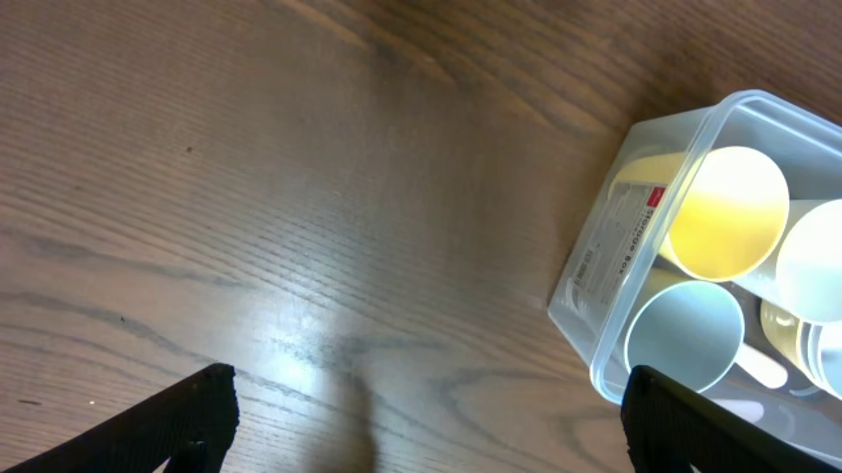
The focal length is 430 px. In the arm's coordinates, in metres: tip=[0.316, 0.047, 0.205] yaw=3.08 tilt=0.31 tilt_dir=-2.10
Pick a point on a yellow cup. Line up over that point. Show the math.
Yellow cup: at (726, 230)
Going straight down, the gripper lands at: (380, 229)
Gap right in the image ≈ 0.207 m
Gap up in the image ≈ 0.009 m
Image right, in the arm's axes = (cos(yaw), sin(yaw)) = (cos(3.08), sin(3.08)) = (-0.998, 0.062)
Image up, in the arm's axes = (-sin(yaw), cos(yaw)) = (-0.062, -0.998)
Move = gap right × image right + gap up × image up = 0.207 × (-0.998, 0.062) + 0.009 × (-0.062, -0.998) = (-0.207, 0.004) m
Target = tip + move = (0.316, 0.047) + (-0.207, 0.004) = (0.109, 0.051) m
Distance to move = √((-0.207)² + 0.004²) = 0.207 m
Already lined up (within 0.02 m)? 0.207 ≥ 0.02, so no
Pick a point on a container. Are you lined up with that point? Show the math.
Container: at (755, 120)
Going straight down, the gripper lands at: (380, 229)
Gap right in the image ≈ 0.202 m
Gap up in the image ≈ 0.073 m
Image right, in the arm's axes = (cos(yaw), sin(yaw)) = (cos(3.08), sin(3.08)) = (-0.998, 0.062)
Image up, in the arm's axes = (-sin(yaw), cos(yaw)) = (-0.062, -0.998)
Move = gap right × image right + gap up × image up = 0.202 × (-0.998, 0.062) + 0.073 × (-0.062, -0.998) = (-0.206, -0.060) m
Target = tip + move = (0.316, 0.047) + (-0.206, -0.060) = (0.110, -0.013) m
Distance to move = √((-0.206)² + (-0.060)²) = 0.215 m
Lined up (within 0.02 m)? 0.215 ≥ 0.02, so no
